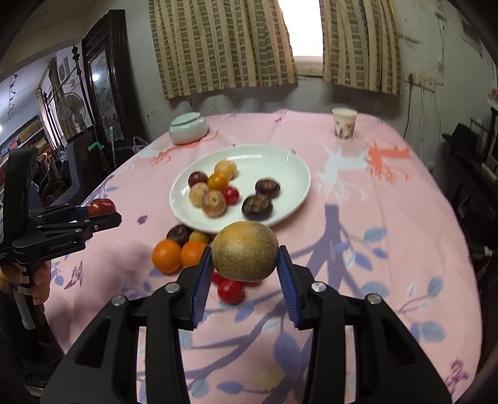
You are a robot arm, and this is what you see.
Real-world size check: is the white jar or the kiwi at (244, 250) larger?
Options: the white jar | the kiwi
the white jar

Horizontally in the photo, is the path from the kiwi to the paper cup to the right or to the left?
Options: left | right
right

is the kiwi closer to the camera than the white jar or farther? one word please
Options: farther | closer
closer

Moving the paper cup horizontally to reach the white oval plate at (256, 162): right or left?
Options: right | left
left

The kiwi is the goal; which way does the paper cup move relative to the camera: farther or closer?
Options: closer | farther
closer

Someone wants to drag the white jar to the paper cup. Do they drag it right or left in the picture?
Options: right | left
right

